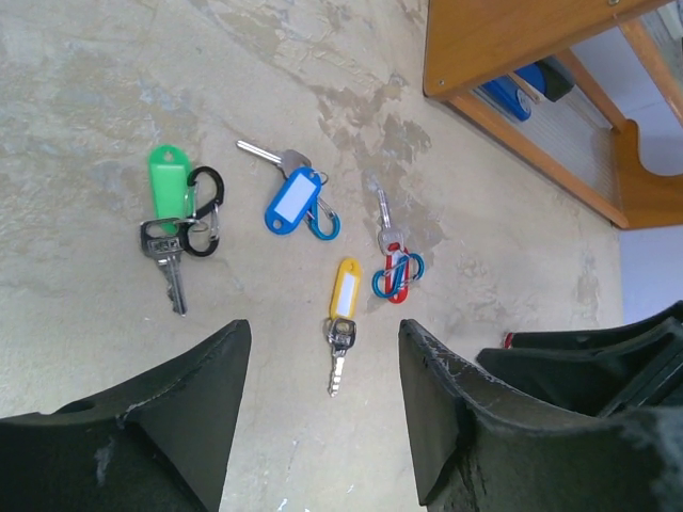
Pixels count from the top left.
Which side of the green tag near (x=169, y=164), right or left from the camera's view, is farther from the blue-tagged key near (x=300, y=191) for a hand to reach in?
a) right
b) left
b
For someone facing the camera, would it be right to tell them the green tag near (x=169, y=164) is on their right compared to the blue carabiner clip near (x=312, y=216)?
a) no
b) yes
b
